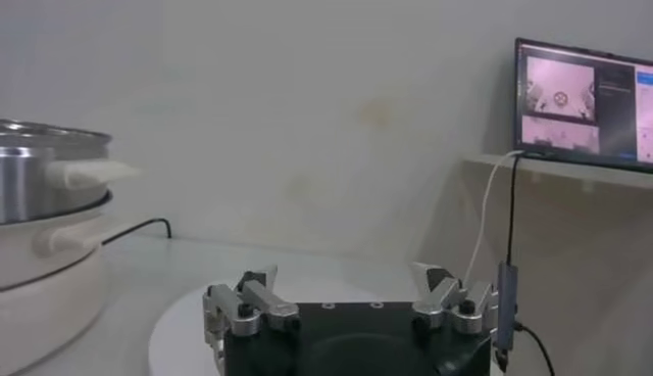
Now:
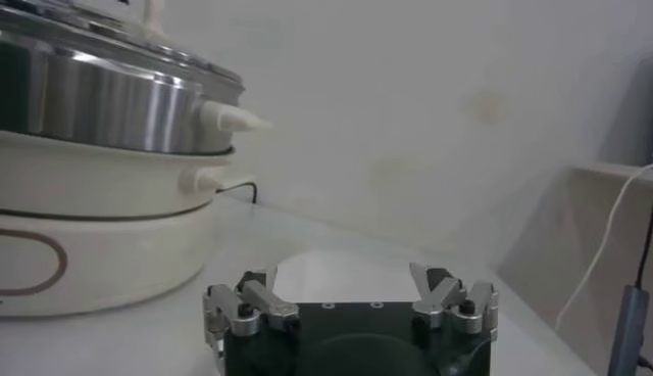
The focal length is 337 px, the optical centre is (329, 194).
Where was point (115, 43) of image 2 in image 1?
out of view
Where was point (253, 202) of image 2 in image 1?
[168, 237]
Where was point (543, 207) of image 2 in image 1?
[443, 200]
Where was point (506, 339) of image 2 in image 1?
hidden
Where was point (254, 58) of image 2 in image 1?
[148, 94]
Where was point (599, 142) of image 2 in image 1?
[480, 135]
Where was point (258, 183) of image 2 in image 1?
[169, 218]
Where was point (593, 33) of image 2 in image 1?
[458, 41]
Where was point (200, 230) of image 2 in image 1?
[79, 286]
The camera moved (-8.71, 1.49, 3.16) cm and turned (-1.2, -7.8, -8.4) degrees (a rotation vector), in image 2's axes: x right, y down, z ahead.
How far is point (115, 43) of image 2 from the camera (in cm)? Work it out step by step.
Same point in image 1: out of view, so can't triangulate
Depth ≈ 23.8 cm
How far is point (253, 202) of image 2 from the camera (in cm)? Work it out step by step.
Same point in image 1: (168, 237)
Lens distortion: small
Without the rotation = (168, 237) rotated by (1.2, 7.8, 8.4) degrees = (218, 208)
Shift in x = 218 − 253 = -35 px
Pixels from centre = 218 − 329 = -111 px
Depth = (focal length × move right − pixels from centre × move ahead) ÷ shift = (337 × (-8.71) − (-111) × 3.16) ÷ (-35) = (-2935.27 − (-350.76)) ÷ (-35) = -2584.51 ÷ (-35) = 73.8 cm
